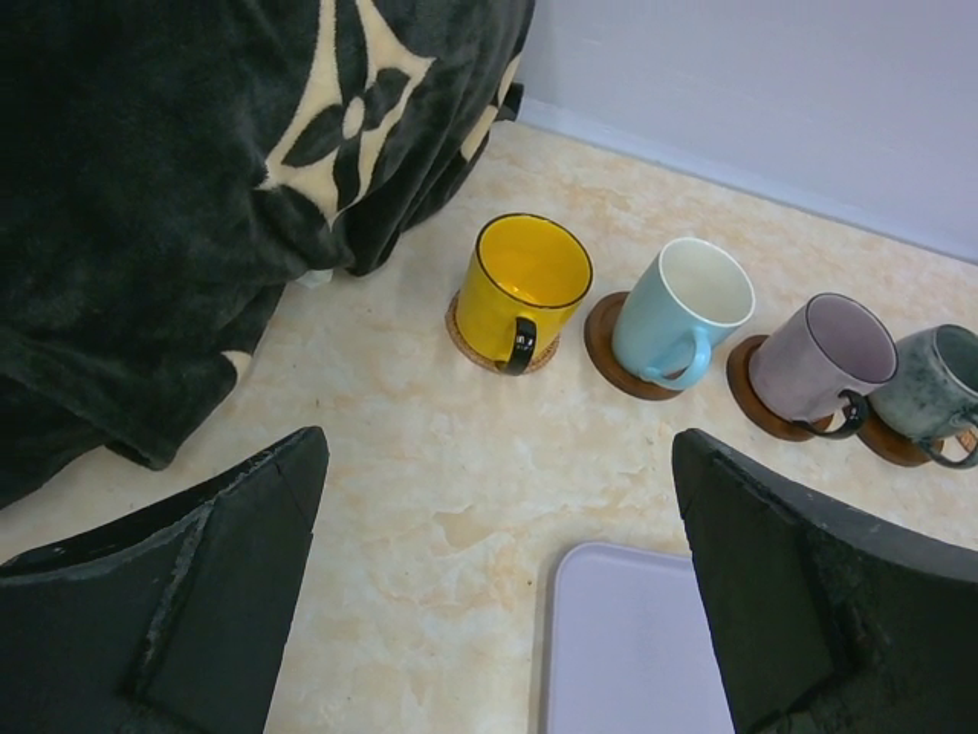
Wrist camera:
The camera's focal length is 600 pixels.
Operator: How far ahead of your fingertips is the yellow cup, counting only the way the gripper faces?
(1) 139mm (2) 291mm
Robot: 2
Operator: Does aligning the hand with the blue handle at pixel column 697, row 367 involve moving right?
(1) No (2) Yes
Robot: 2
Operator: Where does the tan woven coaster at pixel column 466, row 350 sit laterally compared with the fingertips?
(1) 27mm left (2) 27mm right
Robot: 1
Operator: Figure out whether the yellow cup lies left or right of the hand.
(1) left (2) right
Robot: 2
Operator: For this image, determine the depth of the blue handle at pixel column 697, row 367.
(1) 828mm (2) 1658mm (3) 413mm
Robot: 3
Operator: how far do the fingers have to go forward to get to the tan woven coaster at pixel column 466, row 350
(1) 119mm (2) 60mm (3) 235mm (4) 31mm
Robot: 3
